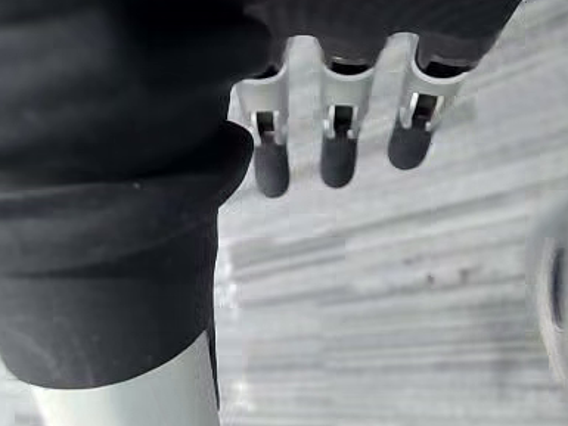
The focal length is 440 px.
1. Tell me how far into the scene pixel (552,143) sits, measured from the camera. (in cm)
It's roughly 49.7 centimetres from the lens.
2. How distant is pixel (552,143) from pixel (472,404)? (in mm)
About 344 millimetres, straight-line.
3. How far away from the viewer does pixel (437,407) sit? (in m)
I'd say 0.581 metres.
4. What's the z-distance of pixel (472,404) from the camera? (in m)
Maybe 0.549 metres.
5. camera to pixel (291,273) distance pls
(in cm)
About 75.7 centimetres from the camera.
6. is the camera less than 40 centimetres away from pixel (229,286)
No
